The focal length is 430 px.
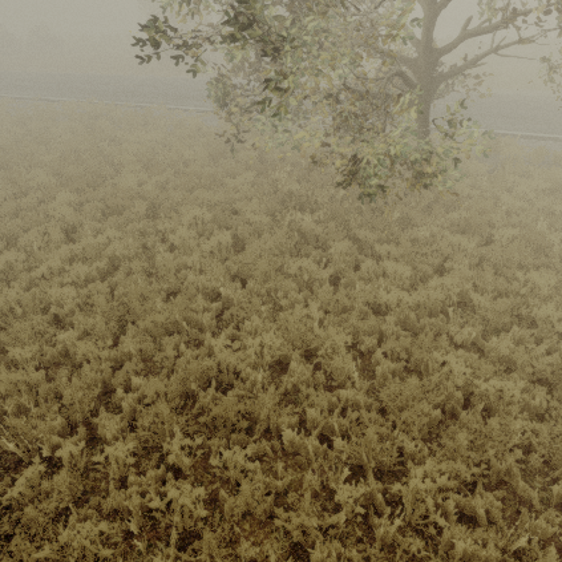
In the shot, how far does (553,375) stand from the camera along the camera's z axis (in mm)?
6120

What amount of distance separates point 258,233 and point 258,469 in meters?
5.72

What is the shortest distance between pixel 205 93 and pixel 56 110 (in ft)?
23.0

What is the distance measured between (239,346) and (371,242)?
13.1 feet

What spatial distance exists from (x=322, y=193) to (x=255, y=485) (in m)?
7.00

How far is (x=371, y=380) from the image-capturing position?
6254mm

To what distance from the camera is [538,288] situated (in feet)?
23.6

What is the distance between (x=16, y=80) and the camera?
26.3 metres

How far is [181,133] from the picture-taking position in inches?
609

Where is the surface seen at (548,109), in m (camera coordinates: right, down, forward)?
(11.08, -7.14, 16.77)

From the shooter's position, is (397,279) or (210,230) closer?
(397,279)

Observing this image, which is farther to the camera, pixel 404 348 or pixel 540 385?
pixel 404 348

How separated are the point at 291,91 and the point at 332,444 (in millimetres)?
4902

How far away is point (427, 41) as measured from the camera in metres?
9.19

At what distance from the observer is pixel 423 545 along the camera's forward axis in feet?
14.7

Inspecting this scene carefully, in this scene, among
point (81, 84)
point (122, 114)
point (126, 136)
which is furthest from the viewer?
point (81, 84)

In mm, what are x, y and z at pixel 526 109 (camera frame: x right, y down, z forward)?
(10247, -7168, 16872)

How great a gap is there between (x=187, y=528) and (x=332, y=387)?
8.19ft

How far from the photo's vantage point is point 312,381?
20.5ft

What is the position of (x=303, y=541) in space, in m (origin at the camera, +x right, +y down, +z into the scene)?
(0.23, 2.52, 4.40)

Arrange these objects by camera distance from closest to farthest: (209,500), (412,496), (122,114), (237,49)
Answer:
(412,496), (209,500), (237,49), (122,114)

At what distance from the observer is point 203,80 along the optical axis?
2505 cm

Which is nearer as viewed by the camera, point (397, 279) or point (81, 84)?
point (397, 279)
